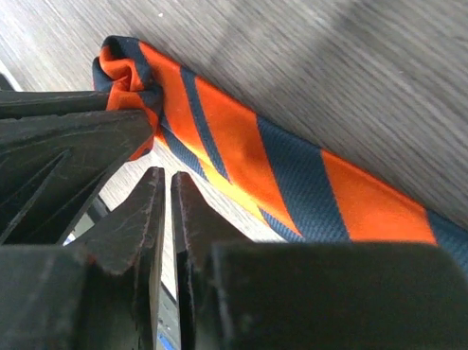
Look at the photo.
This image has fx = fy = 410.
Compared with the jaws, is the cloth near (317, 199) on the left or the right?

Right, as far as I can tell.

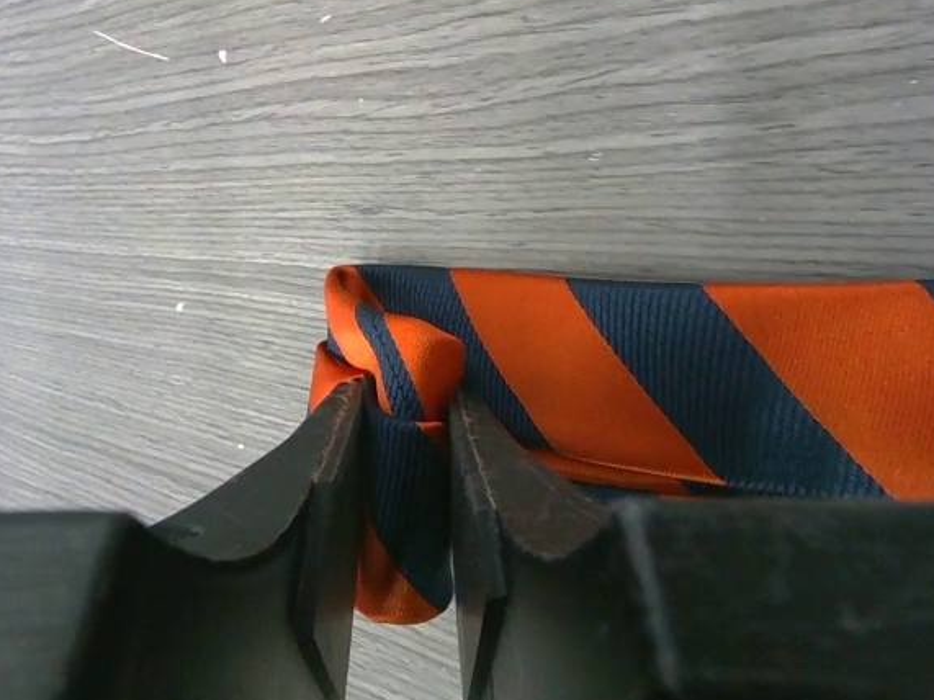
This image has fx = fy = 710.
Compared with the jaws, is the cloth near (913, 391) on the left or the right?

Right, as far as I can tell.

